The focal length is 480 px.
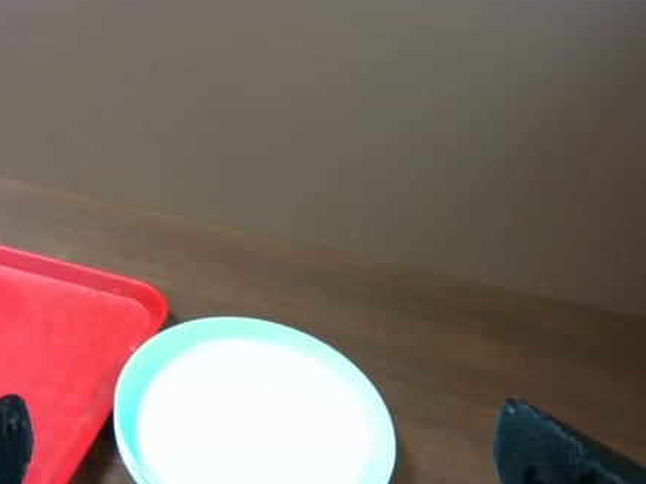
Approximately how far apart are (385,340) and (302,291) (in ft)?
0.332

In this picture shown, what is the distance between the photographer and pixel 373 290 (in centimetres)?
56.1

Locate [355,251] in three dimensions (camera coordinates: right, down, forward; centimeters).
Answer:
(4.0, 1.3, 63.4)

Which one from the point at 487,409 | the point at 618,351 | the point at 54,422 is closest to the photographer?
the point at 54,422

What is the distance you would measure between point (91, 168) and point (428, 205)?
16.86 inches

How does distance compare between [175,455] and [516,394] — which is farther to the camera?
[516,394]

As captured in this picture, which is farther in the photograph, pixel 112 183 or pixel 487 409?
pixel 112 183

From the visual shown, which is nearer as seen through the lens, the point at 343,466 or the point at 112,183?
the point at 343,466

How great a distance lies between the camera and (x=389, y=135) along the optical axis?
0.570 meters

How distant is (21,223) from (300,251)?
1.071ft

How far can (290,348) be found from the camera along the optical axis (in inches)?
15.33

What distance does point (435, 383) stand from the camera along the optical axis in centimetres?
43.3

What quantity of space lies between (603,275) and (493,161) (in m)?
0.211

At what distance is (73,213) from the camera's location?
0.549 meters

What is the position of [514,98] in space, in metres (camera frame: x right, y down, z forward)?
(0.206, -0.156, 0.552)

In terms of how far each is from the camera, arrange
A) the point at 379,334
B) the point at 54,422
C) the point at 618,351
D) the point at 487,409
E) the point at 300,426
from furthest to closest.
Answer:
the point at 618,351
the point at 379,334
the point at 487,409
the point at 300,426
the point at 54,422

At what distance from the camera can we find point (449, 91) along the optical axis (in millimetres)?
549

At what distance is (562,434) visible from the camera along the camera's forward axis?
81mm

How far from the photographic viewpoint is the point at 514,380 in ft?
1.535

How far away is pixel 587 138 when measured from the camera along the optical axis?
570 mm

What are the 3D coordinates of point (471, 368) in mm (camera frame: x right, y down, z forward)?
(136, 118, 467)

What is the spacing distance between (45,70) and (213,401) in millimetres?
458

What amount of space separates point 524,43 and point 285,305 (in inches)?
14.50
